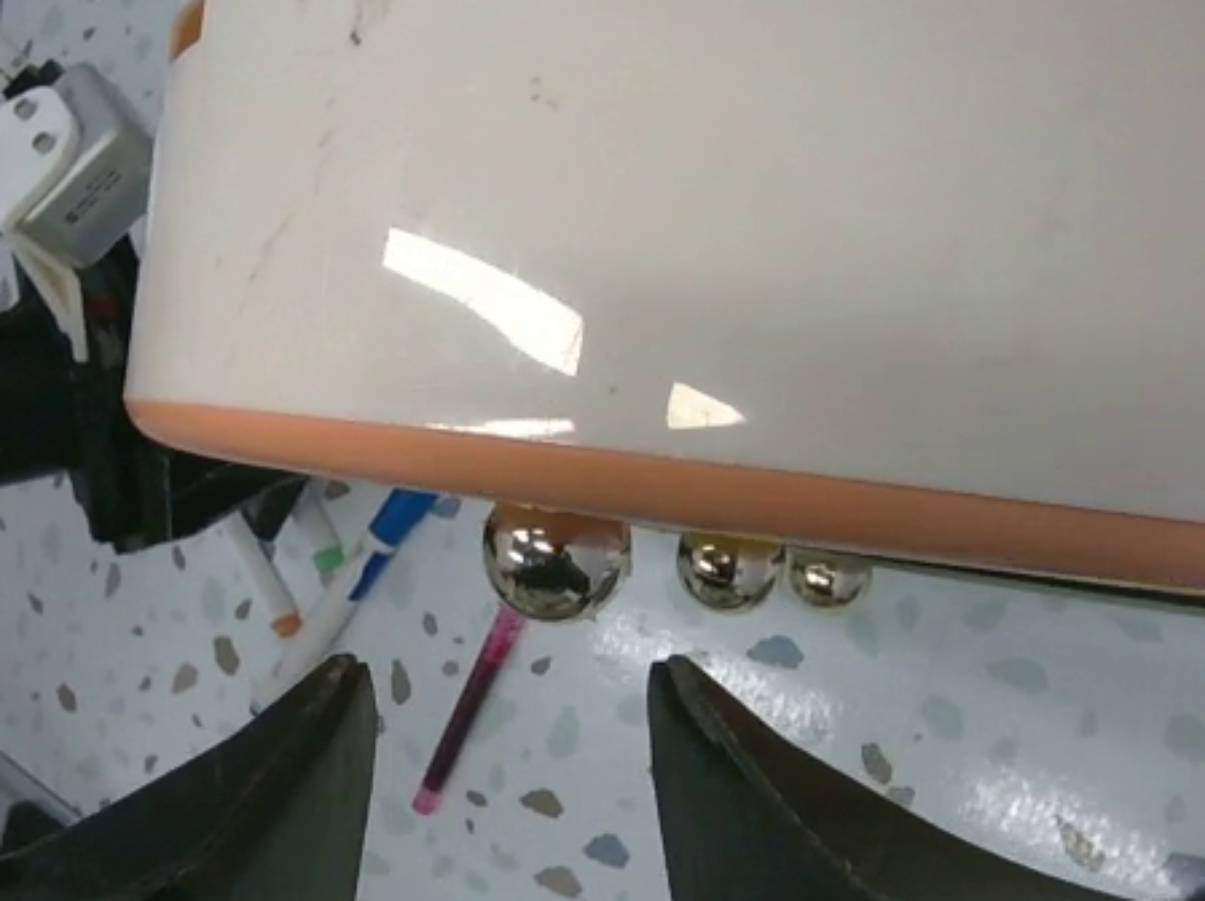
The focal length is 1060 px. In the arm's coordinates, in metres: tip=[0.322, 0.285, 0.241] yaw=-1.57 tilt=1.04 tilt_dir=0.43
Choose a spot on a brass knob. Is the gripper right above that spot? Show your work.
Brass knob: at (554, 561)
Where the gripper would land: (923, 622)
Error right in the picture ≈ 0.001 m
Error up in the picture ≈ 0.017 m
Picture right, in the arm's axes = (cos(yaw), sin(yaw)) = (cos(-1.57), sin(-1.57)) = (0.001, -1.000)
Picture up, in the arm's axes = (-sin(yaw), cos(yaw)) = (1.000, 0.001)
Move = error right × picture right + error up × picture up = 0.001 × (0.001, -1.000) + 0.017 × (1.000, 0.001) = (0.017, -0.001) m
Goal = tip + move = (0.322, 0.285) + (0.017, -0.001) = (0.339, 0.284) m
Distance to move = √(0.017² + (-0.001)²) = 0.017 m
Lined up (within 0.02 m)? 0.017 < 0.02, so yes
